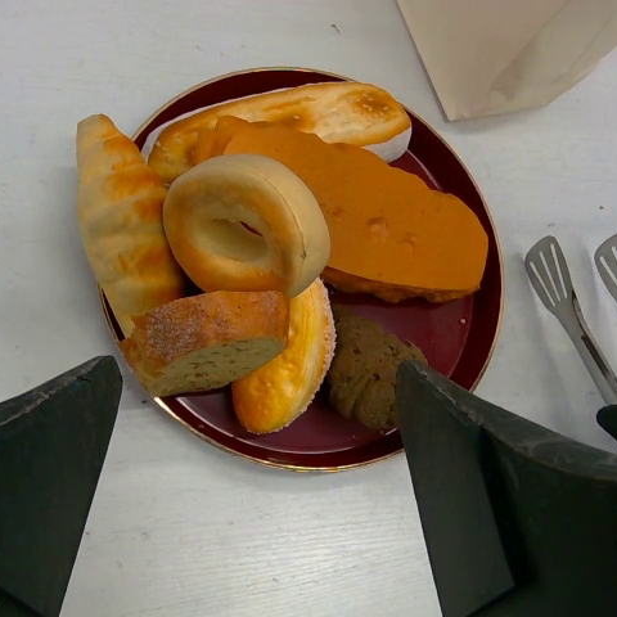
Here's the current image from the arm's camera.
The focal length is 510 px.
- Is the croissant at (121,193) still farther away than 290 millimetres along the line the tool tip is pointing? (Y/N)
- N
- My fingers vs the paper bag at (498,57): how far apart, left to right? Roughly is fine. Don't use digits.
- one hundred seventy-seven millimetres right
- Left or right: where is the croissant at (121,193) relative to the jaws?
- left
